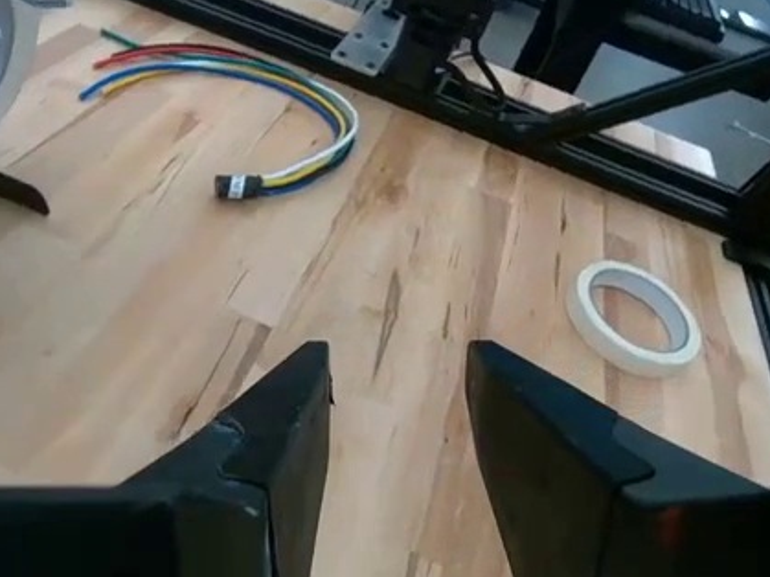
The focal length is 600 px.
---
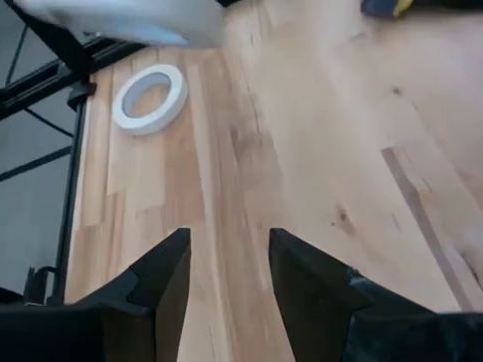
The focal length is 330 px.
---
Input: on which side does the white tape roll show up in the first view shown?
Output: right
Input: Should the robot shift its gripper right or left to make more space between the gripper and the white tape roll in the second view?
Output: right
